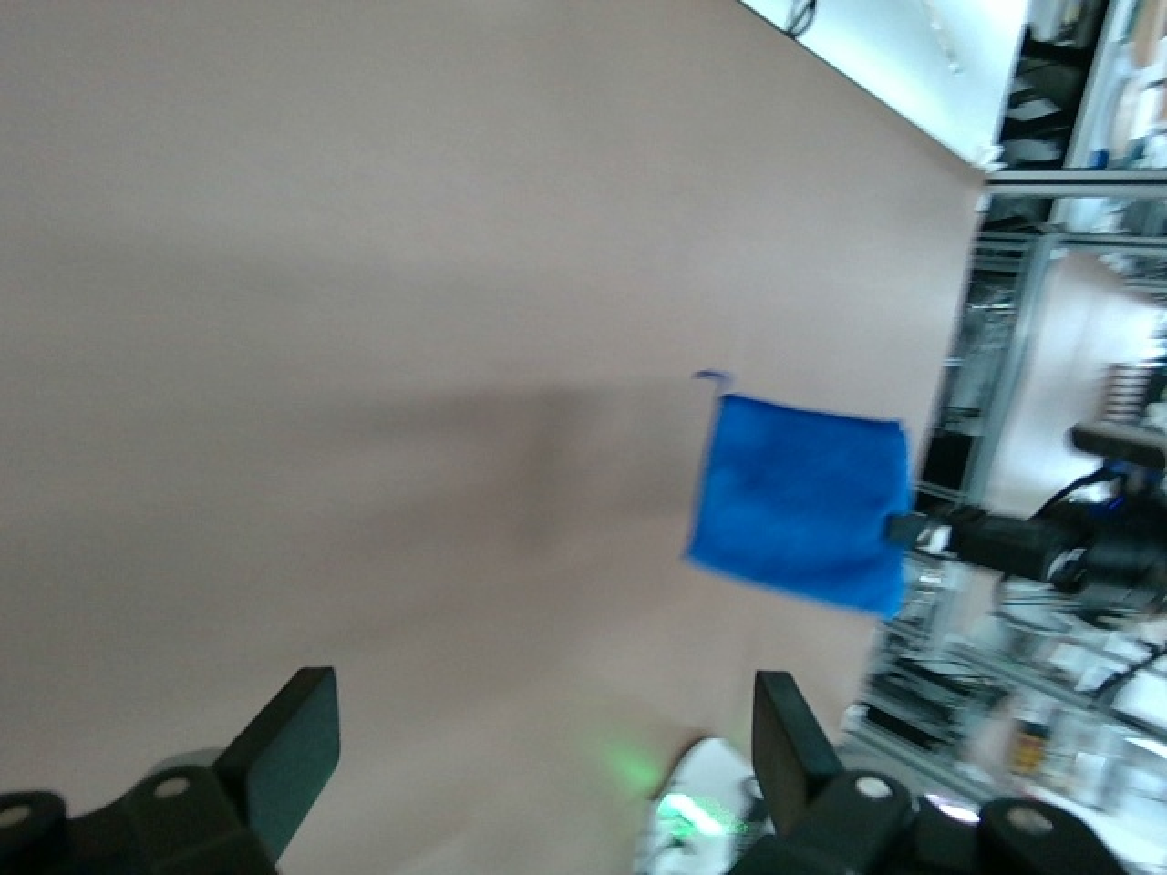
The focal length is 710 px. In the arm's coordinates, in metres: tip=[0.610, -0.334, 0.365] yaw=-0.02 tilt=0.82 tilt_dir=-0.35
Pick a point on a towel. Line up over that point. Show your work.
Towel: at (803, 502)
Going straight down, the gripper lands at: (118, 414)
Error right in the image ≈ 0.388 m
Error up in the image ≈ -0.111 m
Image right, in the arm's axes = (cos(yaw), sin(yaw)) = (cos(-0.02), sin(-0.02)) = (1.000, -0.020)
Image up, in the arm's axes = (-sin(yaw), cos(yaw)) = (0.020, 1.000)
Move = error right · image right + error up · image up = 0.388 · (1.000, -0.020) + (-0.111) · (0.020, 1.000) = (0.386, -0.119) m
New position = tip + move = (0.610, -0.334) + (0.386, -0.119) = (0.996, -0.453) m
Distance to move = √(0.386² + (-0.119)²) = 0.404 m
Lined up before the move (within 0.02 m)? 0.404 ≥ 0.02, so no
